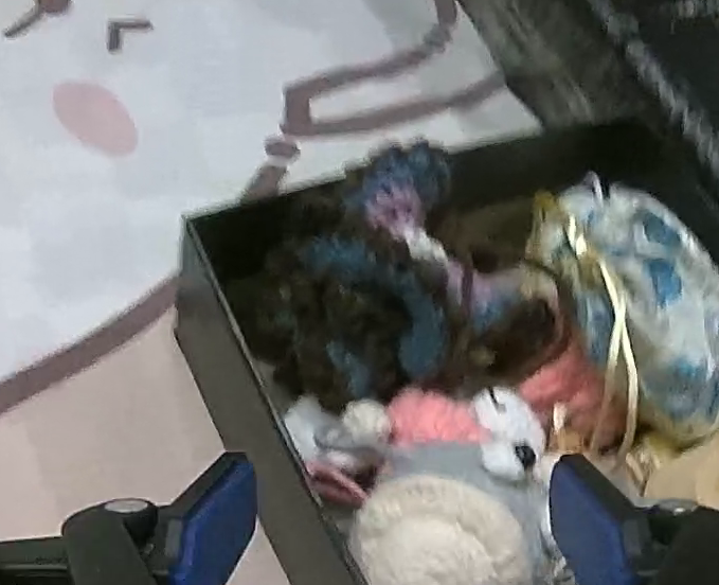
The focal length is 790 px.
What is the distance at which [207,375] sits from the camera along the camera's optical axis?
9.82 inches

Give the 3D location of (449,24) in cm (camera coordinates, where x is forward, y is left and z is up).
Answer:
(40.6, -4.7, 14.4)

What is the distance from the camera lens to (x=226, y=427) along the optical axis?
0.822 feet

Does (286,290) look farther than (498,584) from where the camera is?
Yes

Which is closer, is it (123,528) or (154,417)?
(123,528)

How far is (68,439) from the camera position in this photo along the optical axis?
24.7cm

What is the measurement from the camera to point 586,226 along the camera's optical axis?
23.7cm

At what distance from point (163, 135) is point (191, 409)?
12.3 centimetres

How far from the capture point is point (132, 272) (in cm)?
28.5

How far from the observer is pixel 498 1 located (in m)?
0.385

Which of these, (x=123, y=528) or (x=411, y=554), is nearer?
(x=123, y=528)

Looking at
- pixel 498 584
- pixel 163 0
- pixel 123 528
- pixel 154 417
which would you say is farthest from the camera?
pixel 163 0

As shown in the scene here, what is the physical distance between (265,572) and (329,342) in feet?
0.252

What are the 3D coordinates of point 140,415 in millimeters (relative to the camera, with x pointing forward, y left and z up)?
(258, 74, -41)

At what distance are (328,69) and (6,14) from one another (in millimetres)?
159

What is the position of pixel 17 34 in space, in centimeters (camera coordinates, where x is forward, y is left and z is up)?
(32.9, 16.0, 11.8)

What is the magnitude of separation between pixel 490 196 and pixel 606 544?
214 millimetres

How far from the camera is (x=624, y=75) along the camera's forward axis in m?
0.323

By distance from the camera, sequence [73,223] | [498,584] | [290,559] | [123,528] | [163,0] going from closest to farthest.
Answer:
[123,528]
[498,584]
[290,559]
[73,223]
[163,0]

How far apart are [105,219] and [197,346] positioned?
7.8 cm

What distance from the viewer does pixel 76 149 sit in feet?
1.007

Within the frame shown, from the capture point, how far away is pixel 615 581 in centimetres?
9.9

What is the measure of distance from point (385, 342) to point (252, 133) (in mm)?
140
